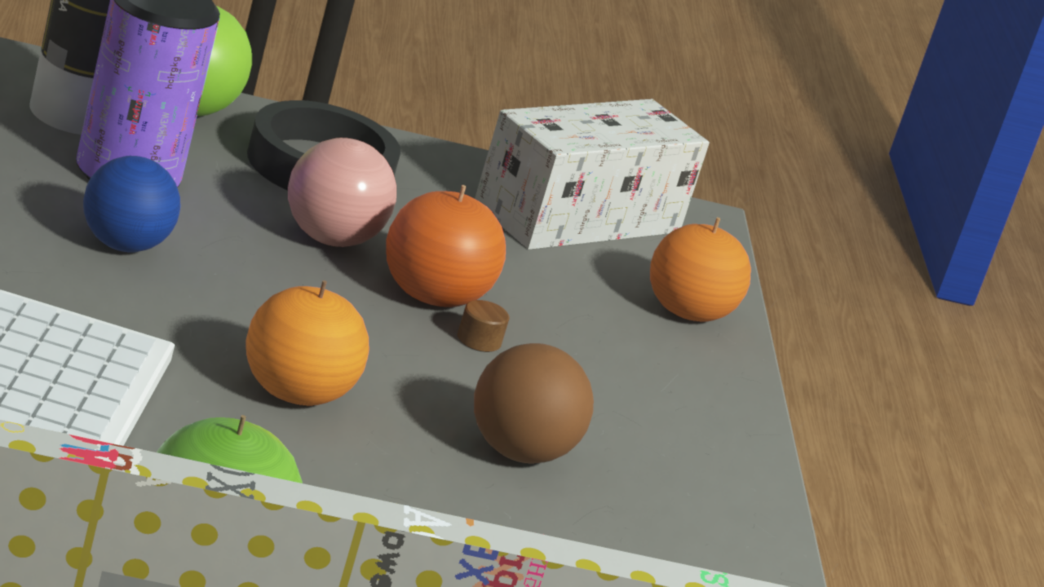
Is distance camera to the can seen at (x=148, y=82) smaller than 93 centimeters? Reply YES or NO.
NO.
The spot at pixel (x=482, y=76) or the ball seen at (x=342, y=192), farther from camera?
The spot at pixel (x=482, y=76).
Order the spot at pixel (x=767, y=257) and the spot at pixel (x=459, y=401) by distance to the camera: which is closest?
The spot at pixel (x=459, y=401).
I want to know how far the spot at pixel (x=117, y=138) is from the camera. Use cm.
~171 centimeters.
